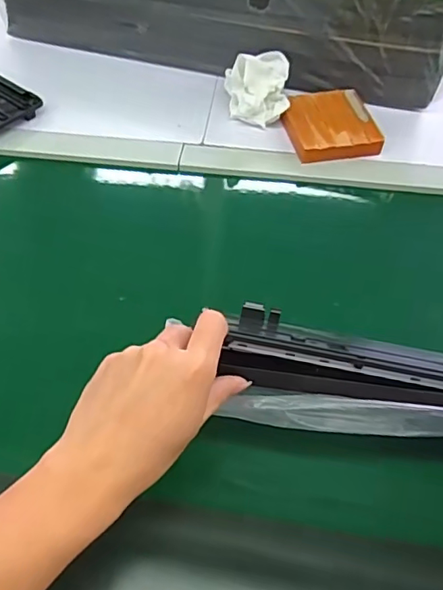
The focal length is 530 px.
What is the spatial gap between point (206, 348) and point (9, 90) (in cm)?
55.7

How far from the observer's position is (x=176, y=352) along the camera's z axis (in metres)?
0.319

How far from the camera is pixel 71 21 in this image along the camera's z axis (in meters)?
0.789

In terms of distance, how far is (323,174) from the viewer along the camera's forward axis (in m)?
0.671

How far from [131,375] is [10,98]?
535 millimetres

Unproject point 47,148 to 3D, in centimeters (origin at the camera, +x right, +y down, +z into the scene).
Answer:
(-21.8, -17.9, 66.6)

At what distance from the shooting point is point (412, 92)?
72.9cm

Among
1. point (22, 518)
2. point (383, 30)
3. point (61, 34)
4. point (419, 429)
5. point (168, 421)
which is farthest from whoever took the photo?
point (61, 34)

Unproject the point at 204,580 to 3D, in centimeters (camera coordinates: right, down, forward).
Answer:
(-1.2, 19.9, 35.2)

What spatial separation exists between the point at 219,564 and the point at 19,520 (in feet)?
0.505

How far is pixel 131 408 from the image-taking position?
12.08 inches

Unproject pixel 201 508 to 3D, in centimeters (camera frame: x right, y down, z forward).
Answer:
(-1.5, 15.9, 38.0)

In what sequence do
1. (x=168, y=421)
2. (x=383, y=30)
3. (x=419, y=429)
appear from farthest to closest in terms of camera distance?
(x=383, y=30) → (x=419, y=429) → (x=168, y=421)

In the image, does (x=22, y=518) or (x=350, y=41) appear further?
(x=350, y=41)

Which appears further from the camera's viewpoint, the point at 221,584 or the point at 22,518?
the point at 221,584

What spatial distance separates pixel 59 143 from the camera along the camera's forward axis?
67.9cm

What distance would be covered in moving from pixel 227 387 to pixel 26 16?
0.702 meters

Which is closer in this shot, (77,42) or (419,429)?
(419,429)

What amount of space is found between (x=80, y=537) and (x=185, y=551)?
0.337 feet

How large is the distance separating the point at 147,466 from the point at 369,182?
0.493 meters

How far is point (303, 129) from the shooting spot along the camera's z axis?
0.673 m

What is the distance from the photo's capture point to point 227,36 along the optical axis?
0.751 metres

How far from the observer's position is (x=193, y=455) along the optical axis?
399mm
